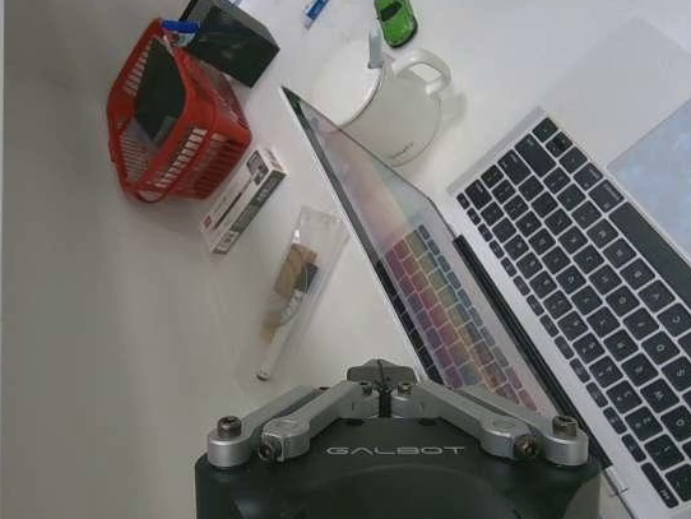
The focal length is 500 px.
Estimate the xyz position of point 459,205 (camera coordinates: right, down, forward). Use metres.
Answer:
(0.101, -0.048, 0.443)

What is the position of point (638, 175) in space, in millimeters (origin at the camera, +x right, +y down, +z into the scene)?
(206, -59, 348)

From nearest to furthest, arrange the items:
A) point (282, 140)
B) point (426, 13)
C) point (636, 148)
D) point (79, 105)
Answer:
point (636, 148) < point (426, 13) < point (282, 140) < point (79, 105)

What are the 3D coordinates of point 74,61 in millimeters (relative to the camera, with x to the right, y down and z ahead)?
(-402, -294, 745)

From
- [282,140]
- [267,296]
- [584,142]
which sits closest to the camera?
[584,142]

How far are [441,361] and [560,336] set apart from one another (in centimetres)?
18.4

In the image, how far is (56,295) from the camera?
512 mm

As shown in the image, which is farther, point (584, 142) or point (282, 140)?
point (282, 140)

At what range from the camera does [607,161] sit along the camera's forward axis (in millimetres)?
364

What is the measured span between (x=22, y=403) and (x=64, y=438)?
4.4 centimetres

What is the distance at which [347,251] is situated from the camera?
53.2 centimetres

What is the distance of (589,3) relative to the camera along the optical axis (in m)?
0.41

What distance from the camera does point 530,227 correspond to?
15.47 inches

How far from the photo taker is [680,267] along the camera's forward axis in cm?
31.9

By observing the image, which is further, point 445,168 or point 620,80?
point 445,168

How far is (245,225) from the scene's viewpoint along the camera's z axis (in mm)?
658

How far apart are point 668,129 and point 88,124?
2.433ft

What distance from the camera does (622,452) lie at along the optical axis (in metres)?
0.32

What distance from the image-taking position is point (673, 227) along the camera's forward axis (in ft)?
1.07

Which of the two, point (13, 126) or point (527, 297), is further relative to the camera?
point (13, 126)

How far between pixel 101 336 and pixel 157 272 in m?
0.14

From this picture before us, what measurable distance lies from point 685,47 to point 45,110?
75.0 cm

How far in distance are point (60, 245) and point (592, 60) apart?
1.826ft
